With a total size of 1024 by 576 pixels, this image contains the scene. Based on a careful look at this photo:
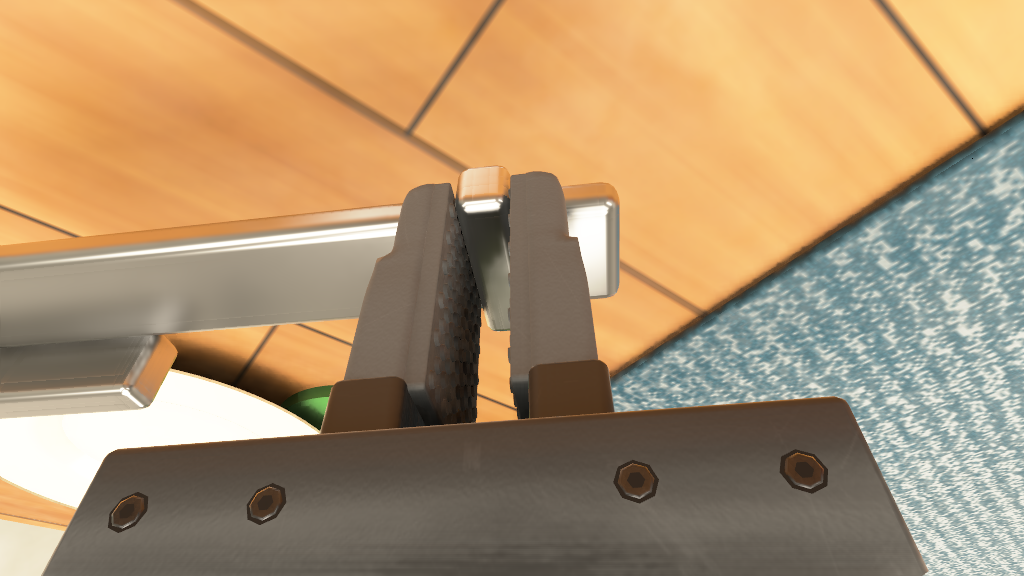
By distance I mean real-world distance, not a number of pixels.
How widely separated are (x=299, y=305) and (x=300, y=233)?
0.085 feet

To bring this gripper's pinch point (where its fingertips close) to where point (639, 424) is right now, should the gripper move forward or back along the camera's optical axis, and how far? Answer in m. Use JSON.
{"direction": "back", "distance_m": 0.065}

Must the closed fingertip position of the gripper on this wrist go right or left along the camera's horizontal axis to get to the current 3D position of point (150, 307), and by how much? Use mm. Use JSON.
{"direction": "left", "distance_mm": 95}

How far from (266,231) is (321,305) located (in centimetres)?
2.6

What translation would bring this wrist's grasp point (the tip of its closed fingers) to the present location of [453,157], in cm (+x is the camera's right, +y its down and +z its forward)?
(-1.8, -3.9, 8.1)

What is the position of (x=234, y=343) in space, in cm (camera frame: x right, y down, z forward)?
(-14.9, 3.0, 29.5)

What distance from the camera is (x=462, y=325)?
0.114 meters

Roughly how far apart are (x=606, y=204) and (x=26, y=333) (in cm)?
17.0

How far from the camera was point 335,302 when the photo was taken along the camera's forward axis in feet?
0.488

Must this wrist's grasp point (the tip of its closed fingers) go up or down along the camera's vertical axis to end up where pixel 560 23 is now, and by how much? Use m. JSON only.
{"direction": "up", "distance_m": 0.074}

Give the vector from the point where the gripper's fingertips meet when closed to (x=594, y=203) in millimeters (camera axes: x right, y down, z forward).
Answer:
(23, -8, -6)

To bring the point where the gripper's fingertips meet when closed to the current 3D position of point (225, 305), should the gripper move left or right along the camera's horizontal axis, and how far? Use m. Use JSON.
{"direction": "left", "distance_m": 0.074}

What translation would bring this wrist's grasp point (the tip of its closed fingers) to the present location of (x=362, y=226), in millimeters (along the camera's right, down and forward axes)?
(-31, -4, 0)

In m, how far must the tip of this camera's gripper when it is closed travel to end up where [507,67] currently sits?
0.084

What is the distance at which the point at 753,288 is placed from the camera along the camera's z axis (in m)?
0.259

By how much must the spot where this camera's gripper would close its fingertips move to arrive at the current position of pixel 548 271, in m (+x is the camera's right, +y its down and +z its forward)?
(0.010, 0.008, -0.037)

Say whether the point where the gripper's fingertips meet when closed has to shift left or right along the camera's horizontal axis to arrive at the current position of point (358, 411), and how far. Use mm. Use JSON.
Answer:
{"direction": "left", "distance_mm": 18}

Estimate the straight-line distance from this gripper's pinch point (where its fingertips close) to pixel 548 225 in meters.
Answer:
0.030

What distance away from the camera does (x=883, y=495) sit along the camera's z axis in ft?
0.185

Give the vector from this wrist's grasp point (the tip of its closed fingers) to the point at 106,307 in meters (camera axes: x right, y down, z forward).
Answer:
(-0.108, 0.016, 0.021)
